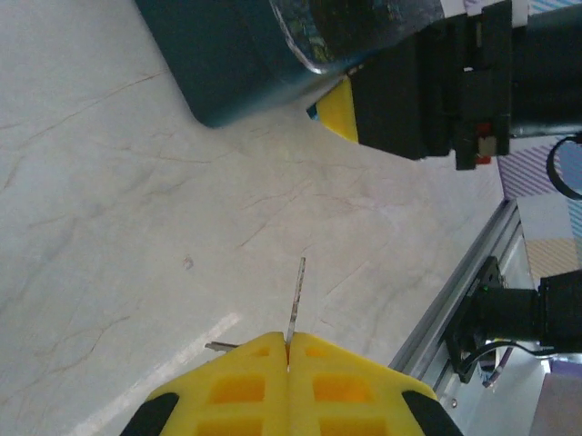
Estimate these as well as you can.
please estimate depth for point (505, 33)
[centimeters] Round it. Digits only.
13
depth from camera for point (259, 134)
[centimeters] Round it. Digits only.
22
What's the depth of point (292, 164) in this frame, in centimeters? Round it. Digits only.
24
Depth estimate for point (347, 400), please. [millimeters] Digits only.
73
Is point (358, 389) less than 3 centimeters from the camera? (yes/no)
No
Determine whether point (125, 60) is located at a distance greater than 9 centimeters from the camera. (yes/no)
Yes
